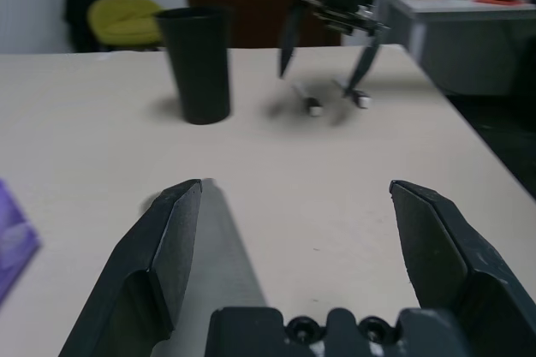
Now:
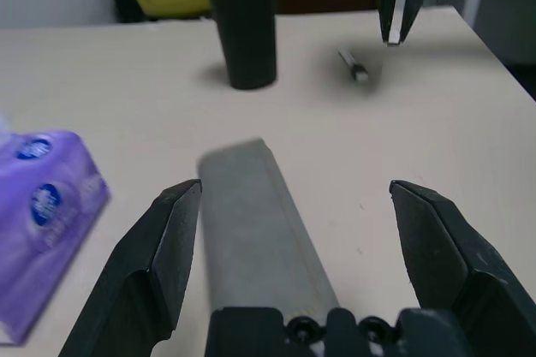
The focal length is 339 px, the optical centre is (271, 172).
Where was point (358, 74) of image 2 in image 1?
[313, 109]
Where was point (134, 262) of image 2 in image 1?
on the gripper
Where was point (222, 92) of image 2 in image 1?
[174, 125]
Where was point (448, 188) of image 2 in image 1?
hidden
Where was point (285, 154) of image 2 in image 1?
[239, 192]
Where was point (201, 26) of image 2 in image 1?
[156, 57]
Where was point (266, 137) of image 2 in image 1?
[219, 174]
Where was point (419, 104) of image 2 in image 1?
[372, 138]
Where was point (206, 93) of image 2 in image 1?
[158, 127]
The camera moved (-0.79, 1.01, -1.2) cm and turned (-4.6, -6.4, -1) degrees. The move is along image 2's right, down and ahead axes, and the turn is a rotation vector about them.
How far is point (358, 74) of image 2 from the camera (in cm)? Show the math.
Match in image 1: (313, 109)
Lens distortion: small
Without the rotation = (313, 109) rotated by (4.6, 6.4, 1) degrees = (355, 80)
Parallax in y = 80 - 74 = 6 px, too small to triangulate
Estimated depth ≈ 41.1 cm
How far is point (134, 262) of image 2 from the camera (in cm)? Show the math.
Match in image 1: it moves with the camera, so can't triangulate
Estimated depth ≈ 8.0 cm
